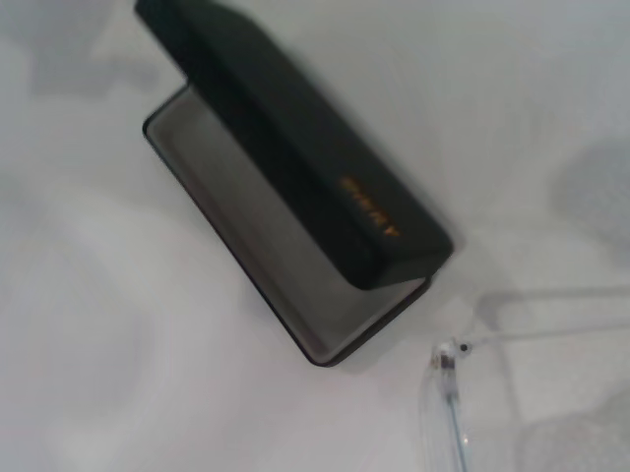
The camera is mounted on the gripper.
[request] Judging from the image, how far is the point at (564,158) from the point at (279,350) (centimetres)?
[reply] approx 16.0 cm
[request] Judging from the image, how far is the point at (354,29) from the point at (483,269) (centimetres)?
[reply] approx 14.4 cm
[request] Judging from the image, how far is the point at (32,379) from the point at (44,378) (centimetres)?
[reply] approx 0.7 cm
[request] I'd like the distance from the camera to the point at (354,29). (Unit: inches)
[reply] Its depth is about 12.4 in.
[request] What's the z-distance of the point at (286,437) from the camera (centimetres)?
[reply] About 27.7 cm from the camera.
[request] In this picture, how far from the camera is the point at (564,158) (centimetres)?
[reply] Close to 27.2 cm.
